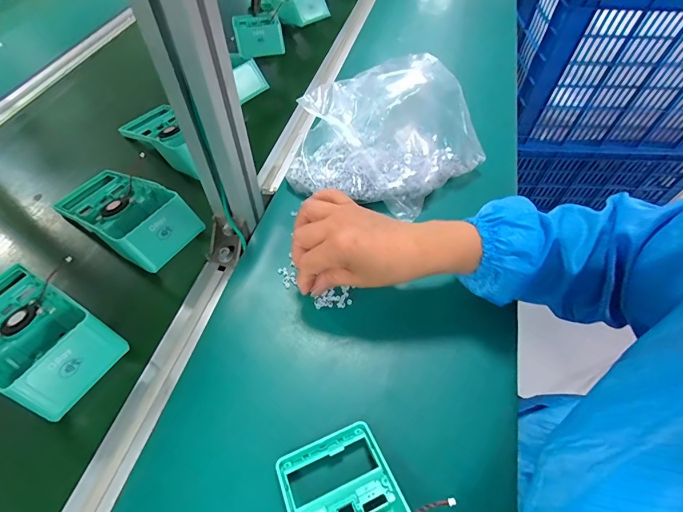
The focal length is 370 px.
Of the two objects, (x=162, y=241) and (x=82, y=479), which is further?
(x=162, y=241)

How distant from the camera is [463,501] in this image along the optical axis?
28.9 centimetres

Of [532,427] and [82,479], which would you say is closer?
[82,479]

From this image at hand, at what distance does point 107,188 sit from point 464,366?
46.3 centimetres

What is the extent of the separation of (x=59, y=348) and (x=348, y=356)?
245mm

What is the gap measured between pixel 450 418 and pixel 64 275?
0.472 metres

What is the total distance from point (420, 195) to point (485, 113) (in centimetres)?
124.6

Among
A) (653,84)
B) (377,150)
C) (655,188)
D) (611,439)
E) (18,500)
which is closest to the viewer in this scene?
(611,439)

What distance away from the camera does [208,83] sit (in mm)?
273

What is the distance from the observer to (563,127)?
104.2 cm

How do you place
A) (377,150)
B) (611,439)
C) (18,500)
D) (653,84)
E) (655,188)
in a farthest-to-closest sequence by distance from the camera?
(655,188)
(653,84)
(377,150)
(18,500)
(611,439)

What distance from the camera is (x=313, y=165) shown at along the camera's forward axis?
0.463m

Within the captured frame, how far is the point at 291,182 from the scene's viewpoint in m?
0.466

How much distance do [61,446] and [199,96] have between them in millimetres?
315

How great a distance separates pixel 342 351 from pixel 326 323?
0.107 ft

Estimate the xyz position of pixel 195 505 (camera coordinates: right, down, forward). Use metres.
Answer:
(-0.112, 0.192, 0.284)

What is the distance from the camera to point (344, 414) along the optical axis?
329 millimetres

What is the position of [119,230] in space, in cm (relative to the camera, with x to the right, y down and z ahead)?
(-25.2, -2.9, 41.8)

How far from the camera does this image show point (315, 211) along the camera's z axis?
35.0 centimetres

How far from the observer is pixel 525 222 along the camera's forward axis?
31.8cm

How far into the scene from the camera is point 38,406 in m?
0.293

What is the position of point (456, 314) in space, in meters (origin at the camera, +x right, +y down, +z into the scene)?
(0.120, 0.060, 0.384)

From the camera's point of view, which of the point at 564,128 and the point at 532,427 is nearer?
the point at 532,427
